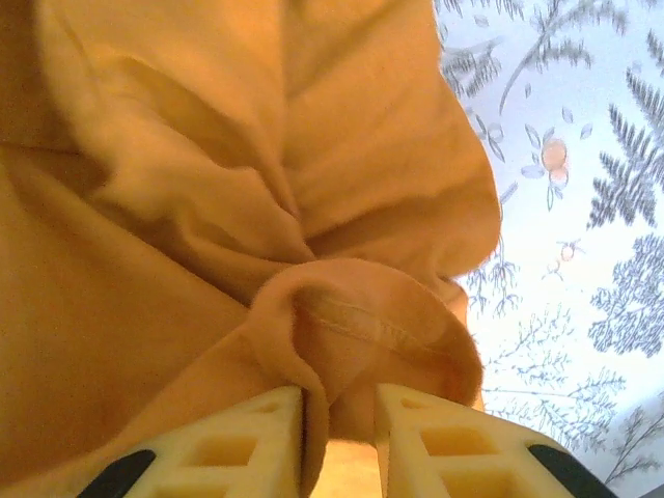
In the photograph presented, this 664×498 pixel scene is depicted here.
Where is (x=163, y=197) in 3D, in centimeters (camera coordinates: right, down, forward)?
(-4.1, -1.2, 9.7)

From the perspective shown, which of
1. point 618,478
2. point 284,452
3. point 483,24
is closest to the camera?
point 284,452

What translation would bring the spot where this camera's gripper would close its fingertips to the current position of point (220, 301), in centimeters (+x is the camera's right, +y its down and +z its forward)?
(-3.0, -2.2, 1.0)

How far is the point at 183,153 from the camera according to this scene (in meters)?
0.094

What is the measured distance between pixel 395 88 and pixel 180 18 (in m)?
0.062

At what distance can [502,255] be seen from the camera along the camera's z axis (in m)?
0.171

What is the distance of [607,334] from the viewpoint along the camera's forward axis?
0.189m

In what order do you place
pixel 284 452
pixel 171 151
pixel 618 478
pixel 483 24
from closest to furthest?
pixel 284 452 → pixel 171 151 → pixel 483 24 → pixel 618 478

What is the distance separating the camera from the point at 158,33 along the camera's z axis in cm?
9.3

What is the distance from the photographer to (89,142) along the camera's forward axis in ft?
0.313

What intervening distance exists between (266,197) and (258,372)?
43mm

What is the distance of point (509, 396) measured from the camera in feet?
0.584

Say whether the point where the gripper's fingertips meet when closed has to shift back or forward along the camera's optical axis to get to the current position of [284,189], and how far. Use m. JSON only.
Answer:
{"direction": "forward", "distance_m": 0.019}

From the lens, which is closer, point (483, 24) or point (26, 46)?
point (26, 46)

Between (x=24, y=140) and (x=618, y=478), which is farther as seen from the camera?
(x=618, y=478)

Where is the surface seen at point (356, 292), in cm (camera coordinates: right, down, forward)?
(0.5, 1.0, 9.5)

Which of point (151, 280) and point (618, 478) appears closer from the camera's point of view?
point (151, 280)

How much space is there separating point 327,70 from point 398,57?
2.3 cm

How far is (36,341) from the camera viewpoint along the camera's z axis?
98 mm

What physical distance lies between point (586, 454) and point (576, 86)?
171mm

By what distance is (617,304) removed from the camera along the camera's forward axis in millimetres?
189

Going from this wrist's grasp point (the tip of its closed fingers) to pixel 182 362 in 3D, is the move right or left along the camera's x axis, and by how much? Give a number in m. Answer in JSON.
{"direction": "left", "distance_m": 0.040}

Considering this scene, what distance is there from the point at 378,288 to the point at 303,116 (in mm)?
54

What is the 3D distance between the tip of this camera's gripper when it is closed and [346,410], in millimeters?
5

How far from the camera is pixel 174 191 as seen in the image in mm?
97

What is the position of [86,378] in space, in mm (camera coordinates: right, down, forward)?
(-63, 33, 101)

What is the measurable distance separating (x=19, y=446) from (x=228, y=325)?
0.059m
